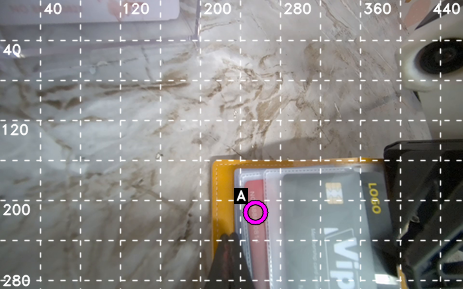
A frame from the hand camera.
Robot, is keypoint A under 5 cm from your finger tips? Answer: Yep.
